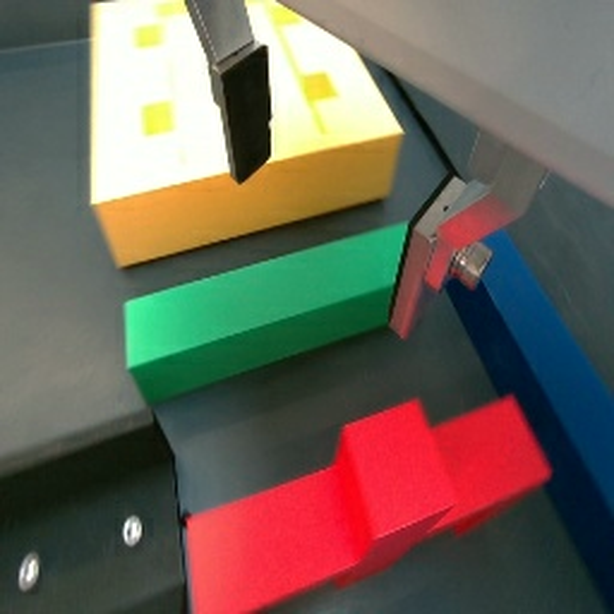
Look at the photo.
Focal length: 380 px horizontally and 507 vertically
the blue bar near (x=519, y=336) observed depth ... 0.23 m
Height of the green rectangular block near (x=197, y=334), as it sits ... 0.04 m
